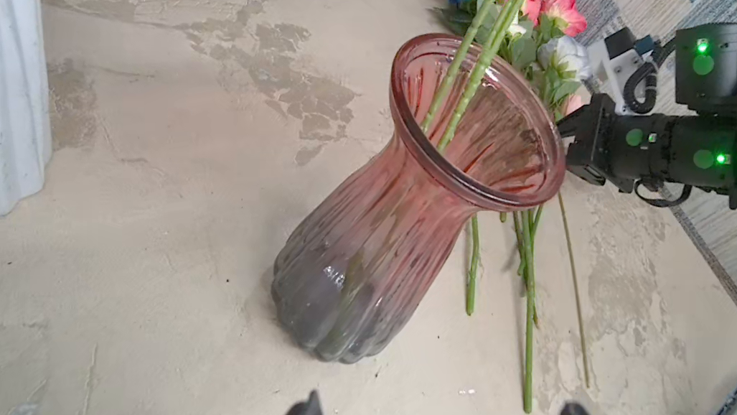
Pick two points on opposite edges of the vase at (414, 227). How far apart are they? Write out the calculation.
Real size ~ 21.3 cm
Endpoints: (337, 360), (509, 66)
Size in pixels = sqrt((509 - 337)**2 + (360 - 66)**2) = 341 px
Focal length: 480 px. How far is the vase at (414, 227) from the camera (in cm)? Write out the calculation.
Depth = focal length * real size / size in pixels = 480 * 21.3 / 341 = 30.0 cm
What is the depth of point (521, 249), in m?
0.508
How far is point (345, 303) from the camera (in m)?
0.295
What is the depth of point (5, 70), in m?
0.230
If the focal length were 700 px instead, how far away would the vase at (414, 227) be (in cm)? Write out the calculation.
Depth = focal length * real size / size in pixels = 700 * 21.3 / 341 = 43.7 cm
